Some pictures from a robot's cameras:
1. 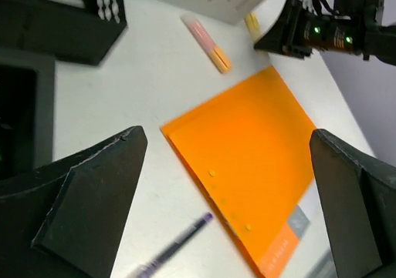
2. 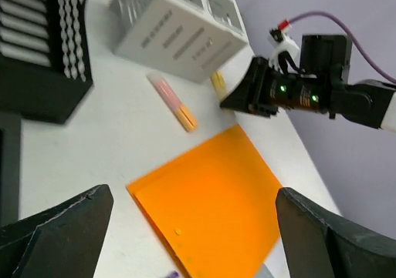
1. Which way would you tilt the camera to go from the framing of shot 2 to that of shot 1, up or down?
Down
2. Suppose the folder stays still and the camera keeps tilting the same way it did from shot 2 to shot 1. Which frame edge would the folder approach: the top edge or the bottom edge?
The top edge
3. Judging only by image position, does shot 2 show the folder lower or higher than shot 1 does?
Lower
